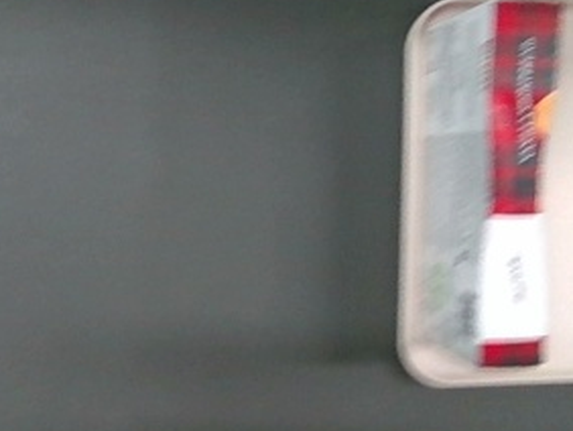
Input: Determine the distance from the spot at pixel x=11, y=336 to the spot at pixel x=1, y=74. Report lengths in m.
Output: 0.176 metres.
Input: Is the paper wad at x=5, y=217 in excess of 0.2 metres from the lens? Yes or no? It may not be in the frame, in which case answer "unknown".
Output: unknown
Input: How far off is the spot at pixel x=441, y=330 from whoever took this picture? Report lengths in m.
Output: 0.574 metres.
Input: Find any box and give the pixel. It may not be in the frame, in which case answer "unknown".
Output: x=517, y=183
